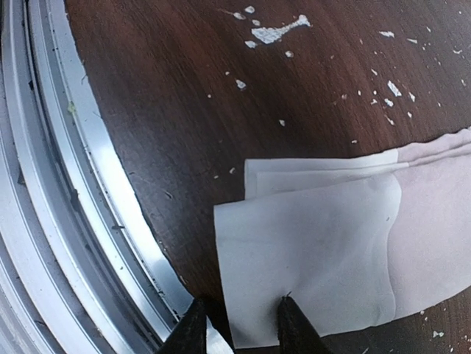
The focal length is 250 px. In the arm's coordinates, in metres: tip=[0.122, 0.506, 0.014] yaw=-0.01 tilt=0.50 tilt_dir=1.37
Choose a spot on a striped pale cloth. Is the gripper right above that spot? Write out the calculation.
Striped pale cloth: pixel (362, 236)
Going straight down, the gripper lands at: (242, 309)
Gap right in the image ~ 0.052 m
Gap up in the image ~ 0.028 m
Image right, in the arm's axes = (cos(yaw), sin(yaw)) = (cos(-0.01), sin(-0.01)) = (1.000, -0.010)
Image up, in the arm's axes = (-sin(yaw), cos(yaw)) = (0.010, 1.000)
Move = gap right * image right + gap up * image up = 0.052 * (1.000, -0.010) + 0.028 * (0.010, 1.000) = (0.052, 0.027) m
New position = tip + move = (0.122, 0.506) + (0.052, 0.027) = (0.174, 0.533) m
Length of the move = sqrt(0.052**2 + 0.027**2) = 0.059 m
Lined up (within 0.02 m)? 0.059 >= 0.02, so no
